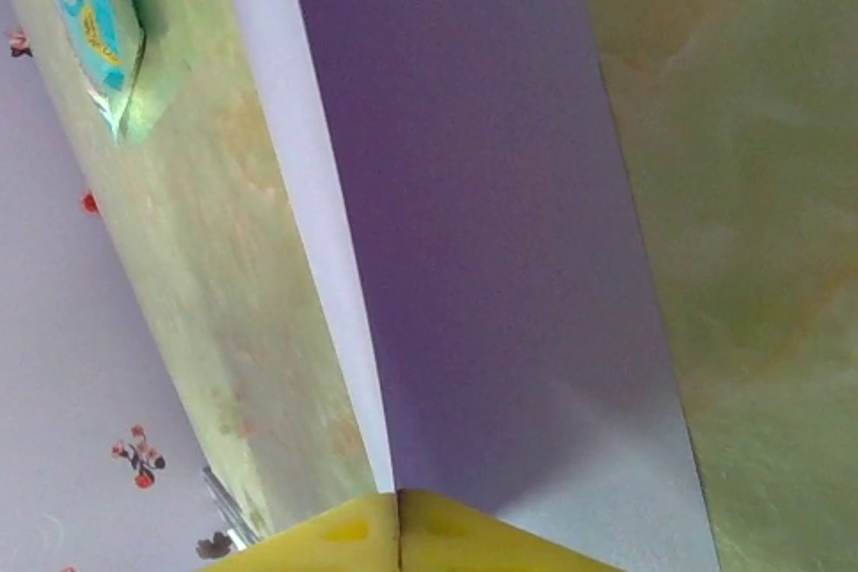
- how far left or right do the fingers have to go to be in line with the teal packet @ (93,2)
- left 9.5 centimeters
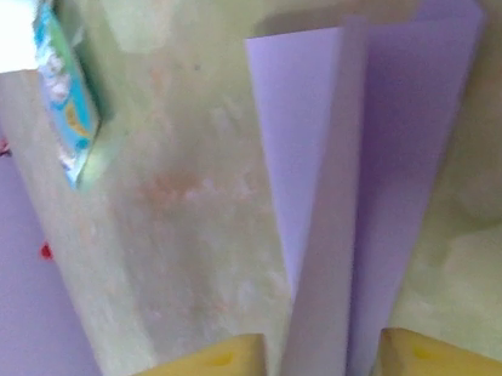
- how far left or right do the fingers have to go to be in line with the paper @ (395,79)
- right 1.8 centimeters
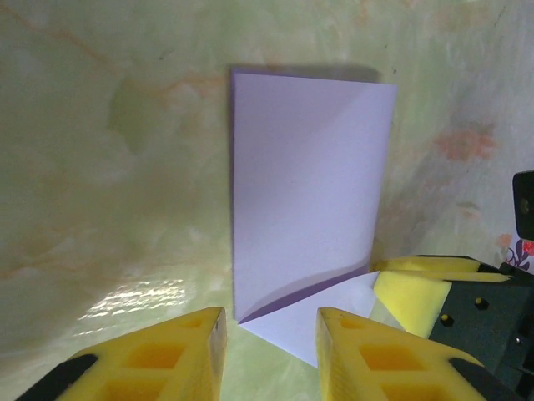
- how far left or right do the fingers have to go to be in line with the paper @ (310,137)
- right 1.7 centimeters
